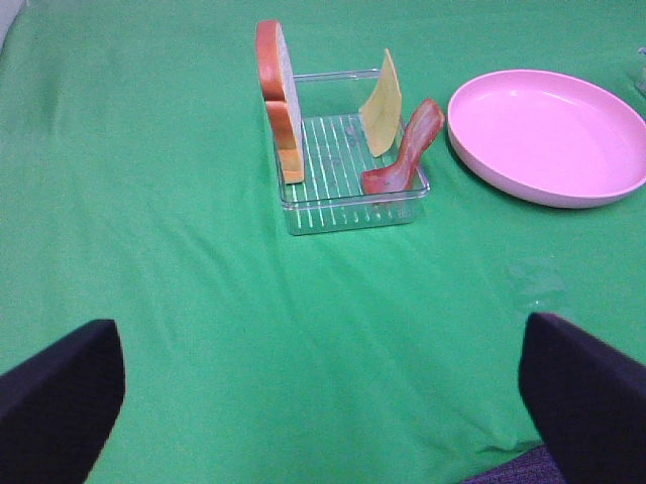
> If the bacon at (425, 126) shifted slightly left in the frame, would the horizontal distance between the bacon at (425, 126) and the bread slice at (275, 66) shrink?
Yes
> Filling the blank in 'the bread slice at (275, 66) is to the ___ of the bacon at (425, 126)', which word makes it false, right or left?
Right
